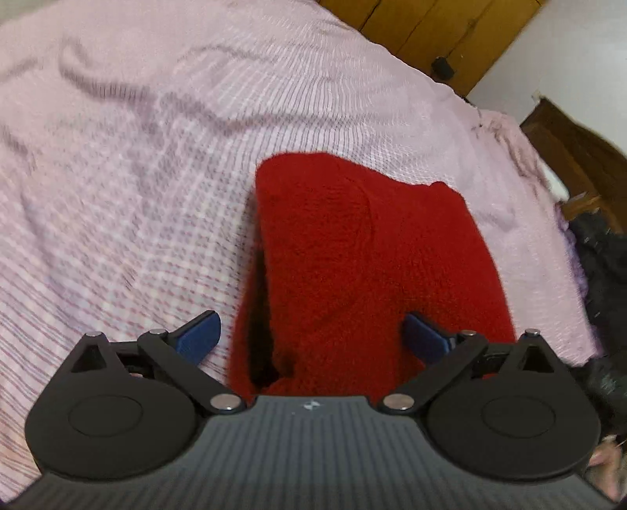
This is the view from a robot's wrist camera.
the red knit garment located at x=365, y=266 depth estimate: 162 mm
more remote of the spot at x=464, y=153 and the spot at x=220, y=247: the spot at x=464, y=153
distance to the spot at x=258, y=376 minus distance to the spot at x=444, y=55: -1868 mm
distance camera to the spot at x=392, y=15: 1781 mm
